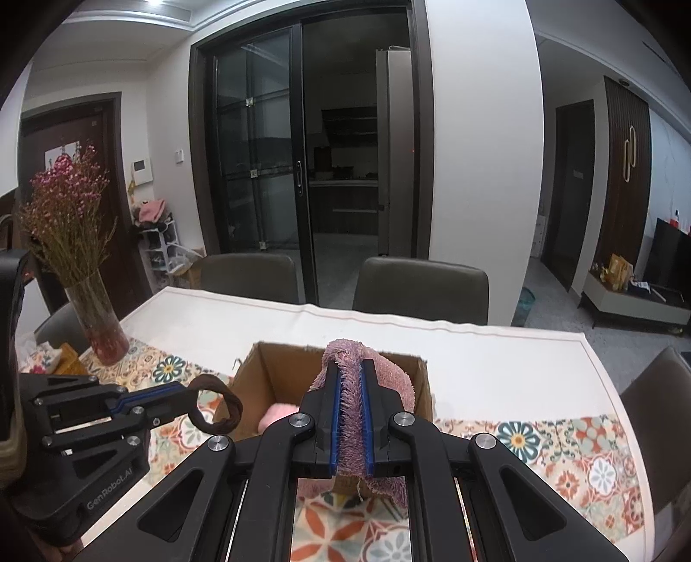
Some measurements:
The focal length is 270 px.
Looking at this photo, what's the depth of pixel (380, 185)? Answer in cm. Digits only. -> 155.0
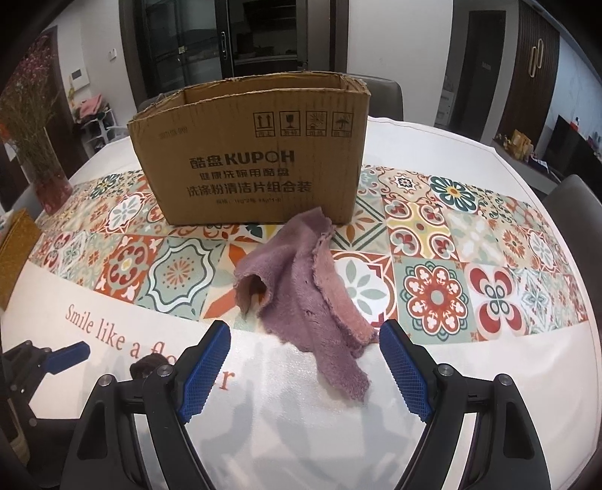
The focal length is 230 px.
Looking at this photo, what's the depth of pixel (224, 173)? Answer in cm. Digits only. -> 20.8
